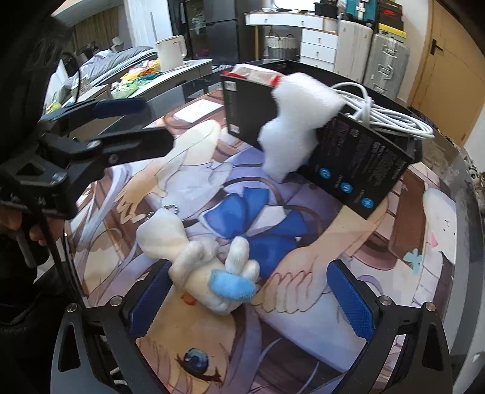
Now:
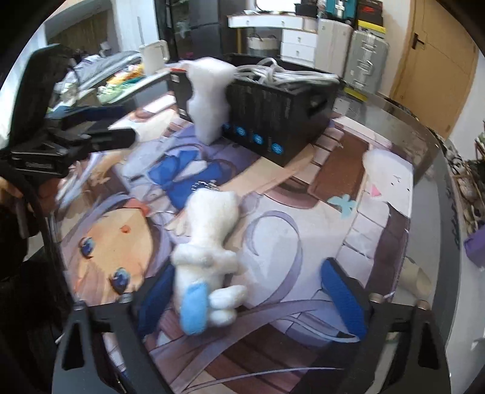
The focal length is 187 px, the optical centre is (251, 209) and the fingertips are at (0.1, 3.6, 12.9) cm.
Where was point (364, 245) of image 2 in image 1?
[425, 298]
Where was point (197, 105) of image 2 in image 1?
[278, 134]
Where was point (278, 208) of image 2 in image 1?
[366, 271]
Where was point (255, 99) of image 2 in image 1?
[359, 146]
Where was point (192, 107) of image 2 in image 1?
[266, 134]
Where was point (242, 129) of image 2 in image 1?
[327, 172]
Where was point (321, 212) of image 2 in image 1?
[399, 272]
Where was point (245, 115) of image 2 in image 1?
[336, 158]
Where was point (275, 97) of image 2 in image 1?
[390, 154]
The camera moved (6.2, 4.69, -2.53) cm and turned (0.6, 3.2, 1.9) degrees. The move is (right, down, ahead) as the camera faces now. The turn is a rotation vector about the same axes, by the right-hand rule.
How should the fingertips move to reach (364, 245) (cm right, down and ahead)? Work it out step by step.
In image 1: (425, 298)
Lens distortion: too large to triangulate
Depth ≈ 12.7 cm
Right of the camera ≈ 9.0 cm
Down from the camera ≈ 2.8 cm
Offset = (right, down, depth) − fingertips = (9.0, 2.8, 12.7) − (0.1, 3.6, 12.9) = (8.9, -0.8, -0.2) cm
If I closed now, would that point be between the fingertips? no
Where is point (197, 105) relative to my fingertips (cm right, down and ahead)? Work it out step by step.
In image 1: (278, 134)
Lens distortion: too large to triangulate
Depth ≈ 14.9 cm
Right of the camera ≈ -5.1 cm
Down from the camera ≈ -9.7 cm
Offset = (right, down, depth) − fingertips = (-5.1, -9.7, 14.9) − (0.1, 3.6, 12.9) = (-5.2, -13.3, 2.0) cm
If I closed now, would that point be between the fingertips? no
